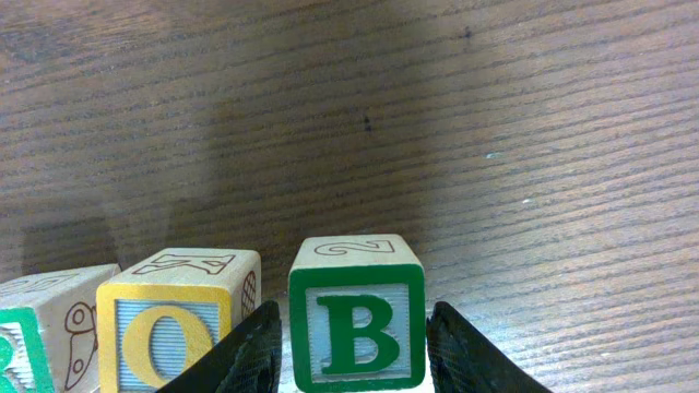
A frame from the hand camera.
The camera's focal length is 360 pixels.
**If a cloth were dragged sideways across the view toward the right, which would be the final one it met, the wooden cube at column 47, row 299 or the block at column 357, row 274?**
the block

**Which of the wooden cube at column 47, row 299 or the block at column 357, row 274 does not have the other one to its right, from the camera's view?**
the block

